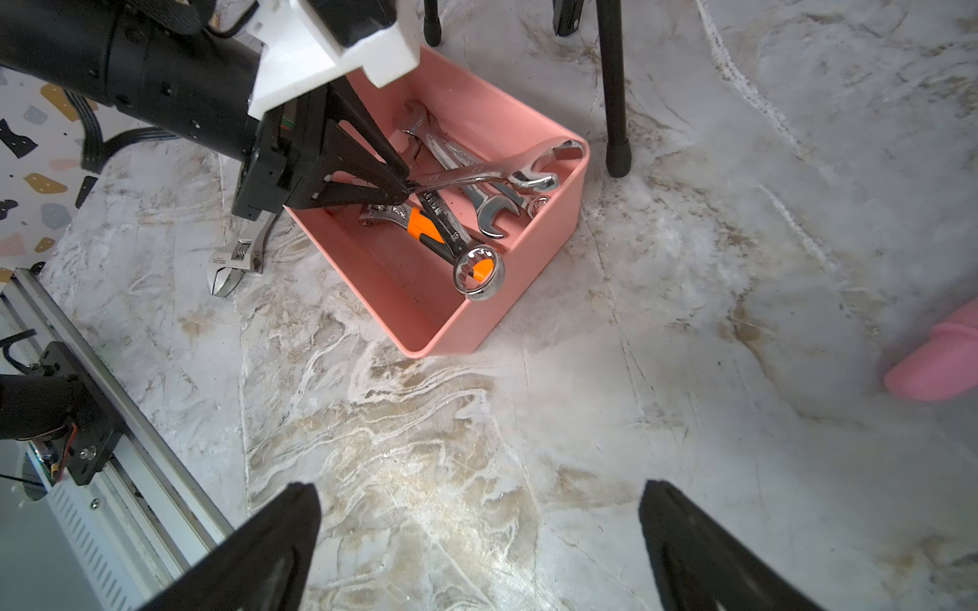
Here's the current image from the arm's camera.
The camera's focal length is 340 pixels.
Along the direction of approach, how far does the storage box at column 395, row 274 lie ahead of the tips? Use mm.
~226 mm.

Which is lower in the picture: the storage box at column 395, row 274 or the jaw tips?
The jaw tips.

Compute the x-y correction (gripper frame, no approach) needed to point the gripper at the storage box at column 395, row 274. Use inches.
Left by 3.2 in, down by 1.1 in.

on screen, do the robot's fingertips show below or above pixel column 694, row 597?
Above.

